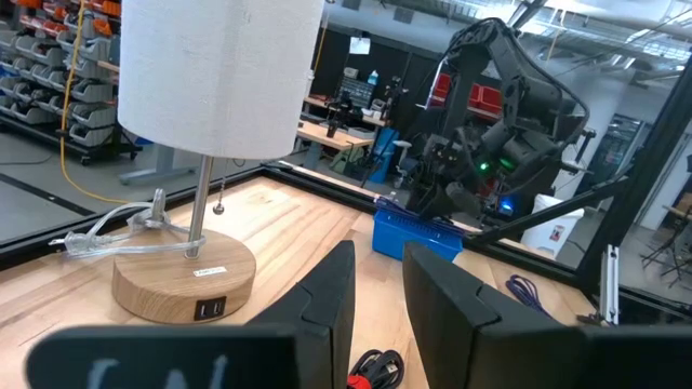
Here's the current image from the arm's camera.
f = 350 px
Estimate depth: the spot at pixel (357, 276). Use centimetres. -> Close to 50.6 centimetres.
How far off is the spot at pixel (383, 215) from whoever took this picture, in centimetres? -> Looks like 64.0 centimetres.
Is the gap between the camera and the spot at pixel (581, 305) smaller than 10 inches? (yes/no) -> No
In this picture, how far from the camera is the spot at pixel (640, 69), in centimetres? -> About 413.0 centimetres.
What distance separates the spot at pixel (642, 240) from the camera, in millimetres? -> That's 4518 millimetres.
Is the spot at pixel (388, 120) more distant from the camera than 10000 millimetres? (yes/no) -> No
